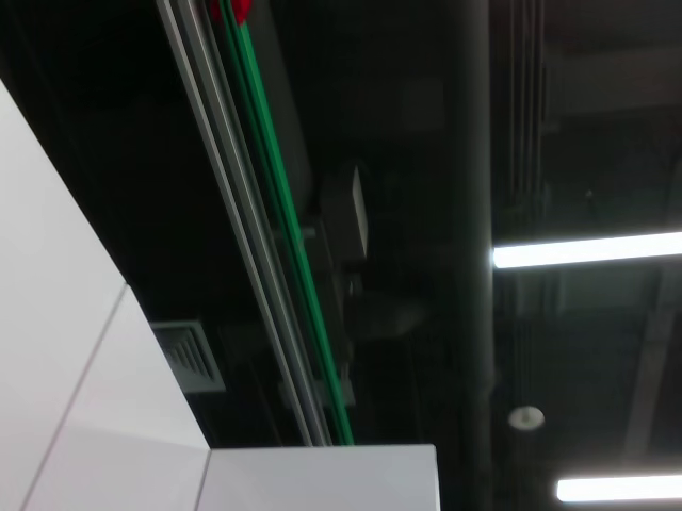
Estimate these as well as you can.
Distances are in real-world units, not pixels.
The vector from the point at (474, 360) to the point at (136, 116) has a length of 1.92 meters.
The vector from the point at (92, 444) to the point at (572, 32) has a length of 2.31 meters.
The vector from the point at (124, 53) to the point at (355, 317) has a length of 1.53 meters.
